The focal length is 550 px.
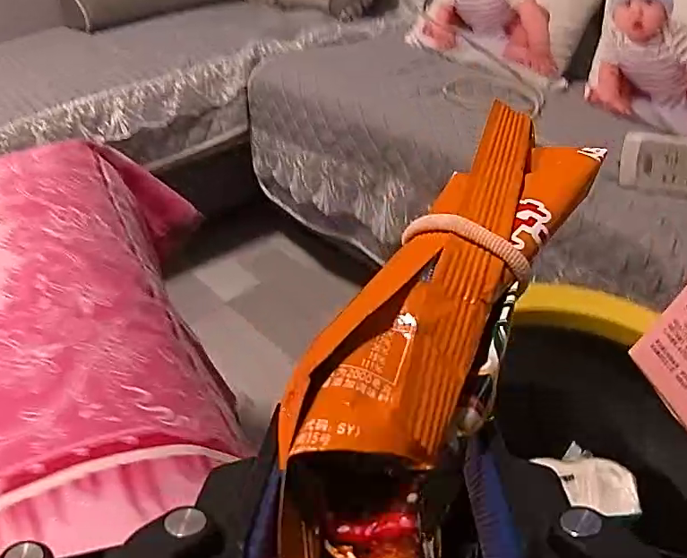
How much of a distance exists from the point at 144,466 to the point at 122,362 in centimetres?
7.1

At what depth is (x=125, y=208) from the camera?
489mm

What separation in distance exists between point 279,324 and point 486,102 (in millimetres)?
589

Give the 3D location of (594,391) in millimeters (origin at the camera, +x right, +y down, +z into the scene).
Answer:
(184, 84, 371)

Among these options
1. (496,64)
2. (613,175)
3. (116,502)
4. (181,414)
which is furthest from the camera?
(496,64)

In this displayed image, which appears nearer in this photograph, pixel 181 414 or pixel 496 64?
pixel 181 414

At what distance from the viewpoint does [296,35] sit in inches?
49.28

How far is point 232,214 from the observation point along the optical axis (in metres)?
1.413

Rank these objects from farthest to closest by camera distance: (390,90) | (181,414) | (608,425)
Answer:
(390,90) > (608,425) > (181,414)

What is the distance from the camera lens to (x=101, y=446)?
8.83 inches

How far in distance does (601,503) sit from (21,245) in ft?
1.445

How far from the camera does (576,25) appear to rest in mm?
1016

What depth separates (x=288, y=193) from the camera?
1.126m

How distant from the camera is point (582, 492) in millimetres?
344

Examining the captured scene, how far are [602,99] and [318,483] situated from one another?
3.548 feet

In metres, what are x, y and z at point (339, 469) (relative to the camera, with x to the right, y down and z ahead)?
(-0.001, 0.033, 0.091)

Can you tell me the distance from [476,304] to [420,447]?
0.120 feet

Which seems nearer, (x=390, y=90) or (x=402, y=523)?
(x=402, y=523)

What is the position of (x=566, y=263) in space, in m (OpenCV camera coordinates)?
(0.302, -0.021, 0.707)

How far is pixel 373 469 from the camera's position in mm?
89

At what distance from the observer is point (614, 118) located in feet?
3.045

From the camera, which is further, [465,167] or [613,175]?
[465,167]

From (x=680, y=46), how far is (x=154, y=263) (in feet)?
3.222
